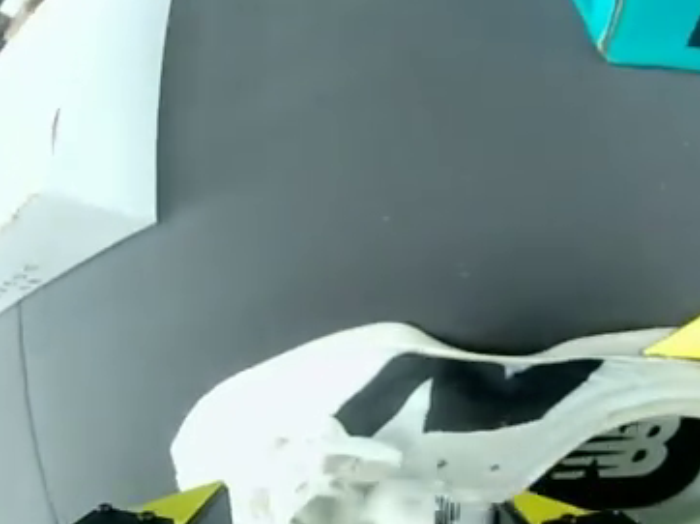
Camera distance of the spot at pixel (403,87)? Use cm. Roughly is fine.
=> 23 cm
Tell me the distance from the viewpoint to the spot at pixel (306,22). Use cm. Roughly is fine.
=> 26 cm
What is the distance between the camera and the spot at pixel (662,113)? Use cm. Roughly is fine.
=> 17 cm
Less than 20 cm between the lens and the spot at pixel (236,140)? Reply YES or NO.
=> NO
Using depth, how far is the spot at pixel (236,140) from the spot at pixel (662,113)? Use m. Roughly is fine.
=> 0.27 m
